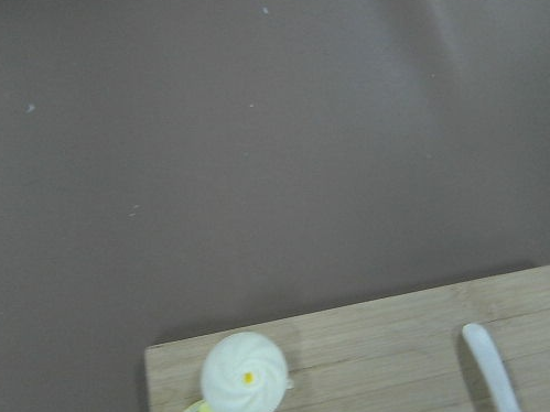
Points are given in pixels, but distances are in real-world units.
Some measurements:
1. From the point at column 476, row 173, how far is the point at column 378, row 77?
12.1cm
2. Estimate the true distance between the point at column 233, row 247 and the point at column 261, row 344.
9.0cm
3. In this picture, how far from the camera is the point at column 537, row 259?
42.7cm
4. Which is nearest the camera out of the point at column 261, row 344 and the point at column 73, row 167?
the point at column 261, row 344
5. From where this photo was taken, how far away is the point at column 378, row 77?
46.0cm
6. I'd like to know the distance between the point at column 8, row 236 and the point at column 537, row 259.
42.6cm
